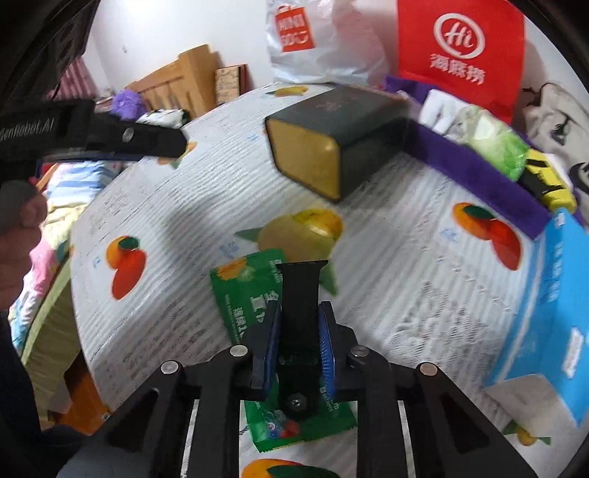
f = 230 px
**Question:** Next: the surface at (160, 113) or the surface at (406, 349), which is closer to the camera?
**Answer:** The surface at (406, 349).

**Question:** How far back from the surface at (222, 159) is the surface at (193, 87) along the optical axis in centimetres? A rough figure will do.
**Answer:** 42cm.

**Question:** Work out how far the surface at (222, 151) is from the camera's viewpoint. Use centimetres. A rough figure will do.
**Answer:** 25cm.

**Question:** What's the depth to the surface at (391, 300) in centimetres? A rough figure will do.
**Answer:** 13cm.

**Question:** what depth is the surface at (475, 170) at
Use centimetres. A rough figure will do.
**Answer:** 15cm.

